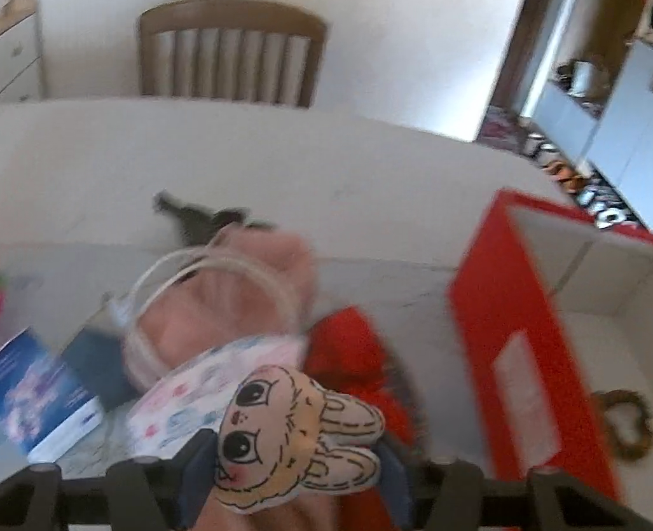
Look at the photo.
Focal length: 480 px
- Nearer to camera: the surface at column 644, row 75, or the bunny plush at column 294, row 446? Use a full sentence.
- The surface at column 644, row 75 and the bunny plush at column 294, row 446 differ in depth, and the closer of them is the bunny plush at column 294, row 446.
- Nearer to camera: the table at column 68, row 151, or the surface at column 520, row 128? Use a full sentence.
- Comparing how far the table at column 68, row 151 and the surface at column 520, row 128 are from the camera, the nearer is the table at column 68, row 151.
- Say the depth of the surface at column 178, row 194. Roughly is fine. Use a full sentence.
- Along the camera's viewing axis, the surface at column 178, row 194 is 44 centimeters out.
